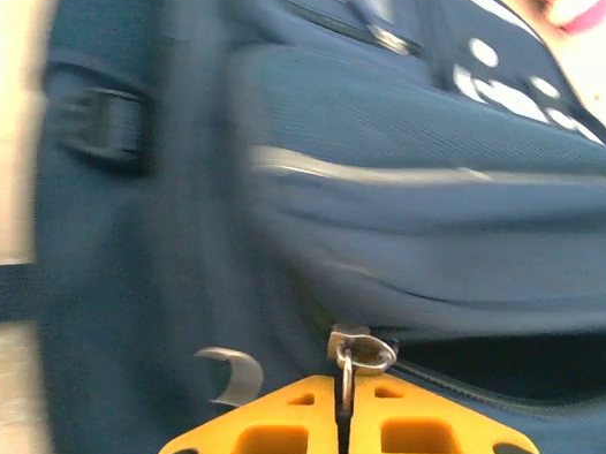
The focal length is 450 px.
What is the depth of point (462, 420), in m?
0.070
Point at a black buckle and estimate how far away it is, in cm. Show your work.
Pixel: (106, 121)
Edges: (65, 123), (149, 134)
Span in pixels = √((149 - 65)² + (134 - 123)²) = 85 px
Real span ≈ 4.1 cm
Distance = focal length × real span / span in pixels = 450 × 4.1 / 85 = 21.7 cm
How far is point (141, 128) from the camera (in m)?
0.208
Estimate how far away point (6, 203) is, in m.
0.204
